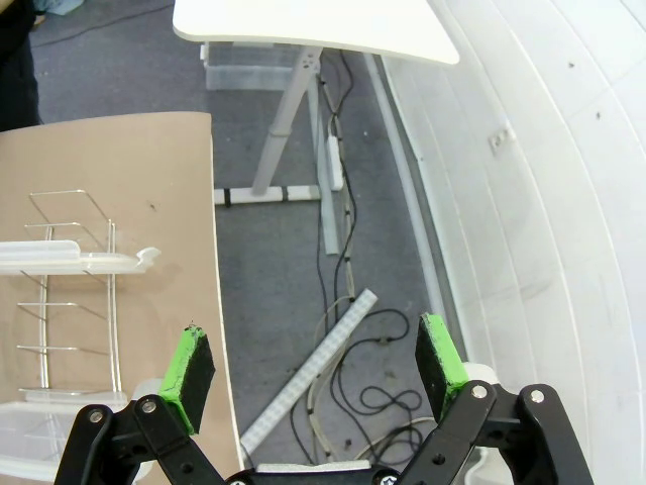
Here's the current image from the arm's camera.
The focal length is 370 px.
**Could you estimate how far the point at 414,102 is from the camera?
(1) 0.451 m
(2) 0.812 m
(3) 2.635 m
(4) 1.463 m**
(4) 1.463 m

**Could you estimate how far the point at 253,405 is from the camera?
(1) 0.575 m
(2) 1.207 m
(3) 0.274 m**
(2) 1.207 m

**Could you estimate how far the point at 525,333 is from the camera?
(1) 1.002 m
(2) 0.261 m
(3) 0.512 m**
(1) 1.002 m

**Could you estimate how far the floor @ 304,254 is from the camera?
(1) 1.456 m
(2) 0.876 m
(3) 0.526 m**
(1) 1.456 m

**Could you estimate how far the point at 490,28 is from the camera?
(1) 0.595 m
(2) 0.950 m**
(2) 0.950 m

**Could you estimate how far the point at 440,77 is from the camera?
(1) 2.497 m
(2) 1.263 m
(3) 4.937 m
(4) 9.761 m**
(2) 1.263 m

